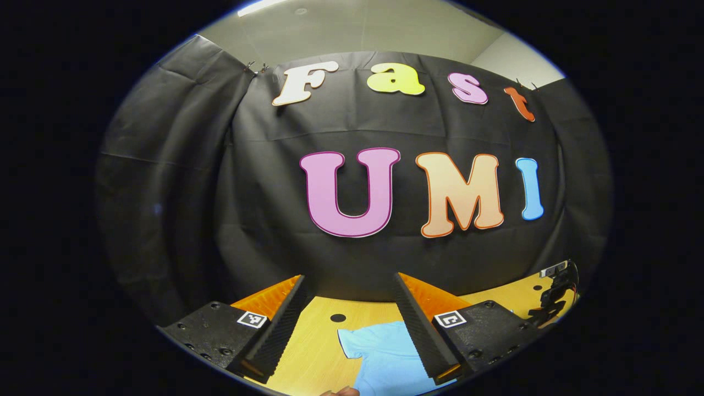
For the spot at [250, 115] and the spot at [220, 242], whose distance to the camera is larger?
Farther: the spot at [250, 115]
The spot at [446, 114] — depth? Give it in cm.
Looks like 52 cm.
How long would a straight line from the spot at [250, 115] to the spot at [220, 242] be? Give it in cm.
Roughly 68 cm.
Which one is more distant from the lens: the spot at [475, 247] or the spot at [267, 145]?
That would be the spot at [267, 145].
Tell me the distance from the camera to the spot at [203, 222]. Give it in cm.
Its depth is about 51 cm.
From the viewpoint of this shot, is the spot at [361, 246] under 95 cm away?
Yep
